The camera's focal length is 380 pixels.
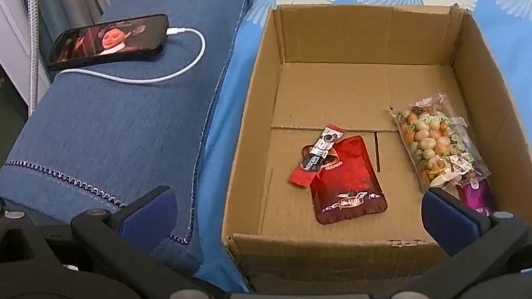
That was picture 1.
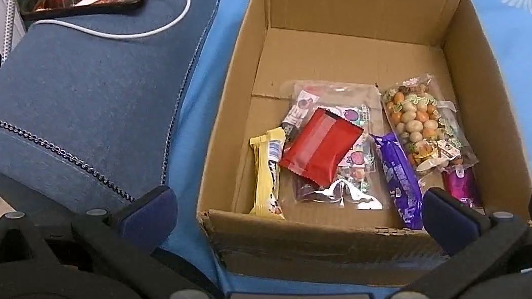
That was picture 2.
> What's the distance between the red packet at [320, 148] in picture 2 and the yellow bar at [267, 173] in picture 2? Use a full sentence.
distance from the red packet at [320, 148] in picture 2 to the yellow bar at [267, 173] in picture 2 is roughly 5.9 centimetres
